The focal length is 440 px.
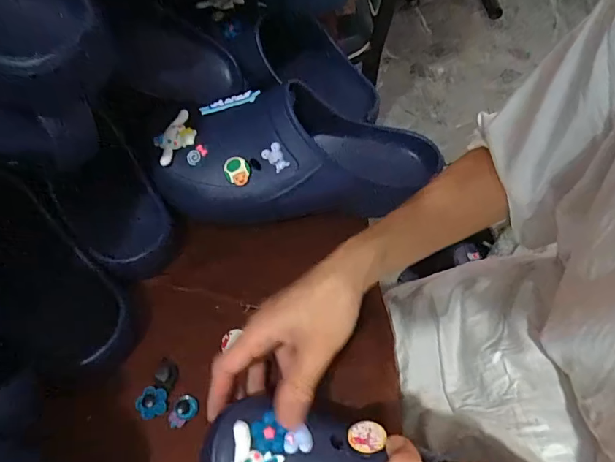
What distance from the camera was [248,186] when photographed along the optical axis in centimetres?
42.9

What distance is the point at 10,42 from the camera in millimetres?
374

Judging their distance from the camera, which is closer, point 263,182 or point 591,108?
point 591,108

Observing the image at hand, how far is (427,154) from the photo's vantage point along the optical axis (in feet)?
1.516

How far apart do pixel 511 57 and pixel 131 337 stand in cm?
169.2

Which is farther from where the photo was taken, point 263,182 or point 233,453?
point 263,182

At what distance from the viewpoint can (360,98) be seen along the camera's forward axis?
0.570 meters

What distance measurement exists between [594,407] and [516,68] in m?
1.641

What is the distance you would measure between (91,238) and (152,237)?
52mm

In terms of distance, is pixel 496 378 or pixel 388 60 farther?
pixel 388 60

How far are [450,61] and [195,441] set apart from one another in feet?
5.255

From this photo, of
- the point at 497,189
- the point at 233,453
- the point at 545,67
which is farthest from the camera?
the point at 497,189

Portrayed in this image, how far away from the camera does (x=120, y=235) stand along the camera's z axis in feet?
1.346

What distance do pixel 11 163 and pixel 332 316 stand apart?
28.8 centimetres

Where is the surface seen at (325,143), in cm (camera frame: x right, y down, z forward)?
(2.0, -9.6, 48.5)

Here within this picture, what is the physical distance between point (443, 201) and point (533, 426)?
19.3 centimetres

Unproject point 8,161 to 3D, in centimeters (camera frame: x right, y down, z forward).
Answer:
(-24.2, -5.7, 35.8)

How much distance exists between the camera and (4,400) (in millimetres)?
274

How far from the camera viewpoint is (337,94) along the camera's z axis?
0.570 m

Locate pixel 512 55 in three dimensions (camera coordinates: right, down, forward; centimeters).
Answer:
(74.6, -63.7, 160.8)

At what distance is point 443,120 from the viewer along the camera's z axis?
143.9 cm

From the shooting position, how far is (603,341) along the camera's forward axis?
25.7cm

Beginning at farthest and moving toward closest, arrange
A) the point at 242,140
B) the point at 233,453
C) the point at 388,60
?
the point at 388,60 > the point at 242,140 > the point at 233,453
